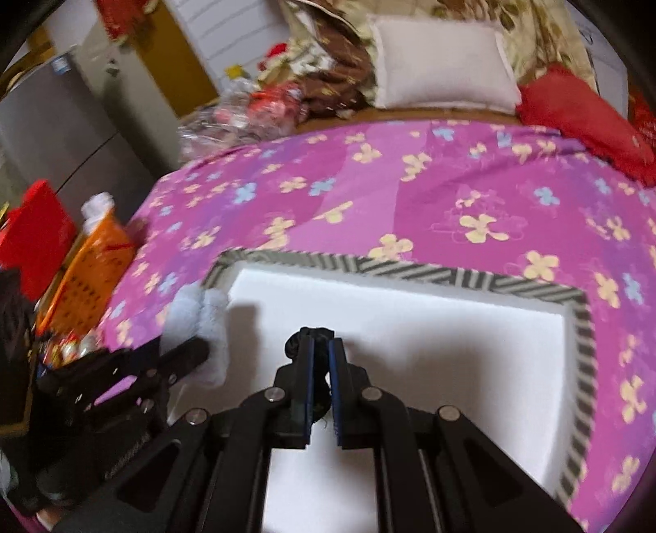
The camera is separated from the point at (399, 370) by 16 centimetres.
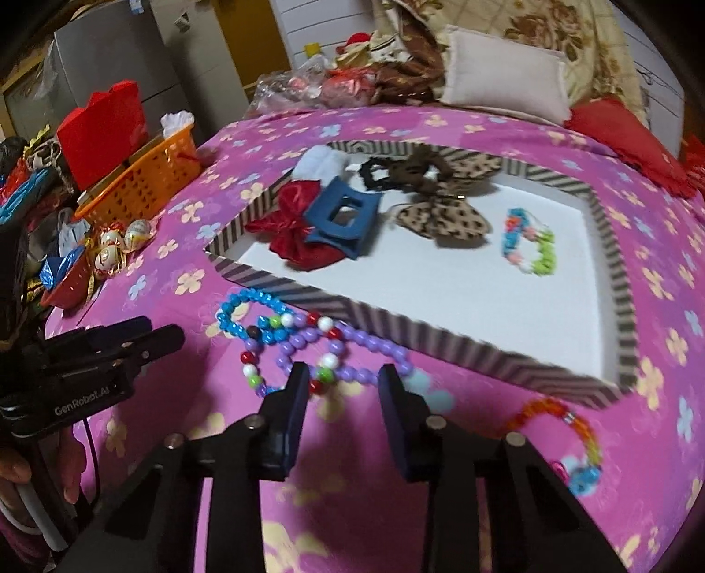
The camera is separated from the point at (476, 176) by 21 centimetres.
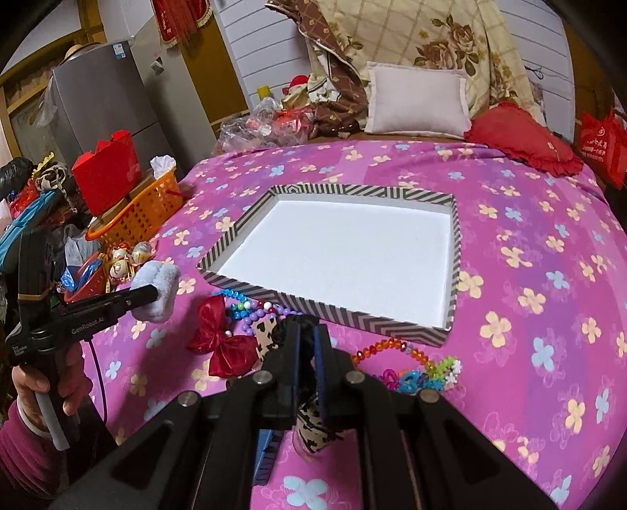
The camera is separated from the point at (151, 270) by 24 centimetres.
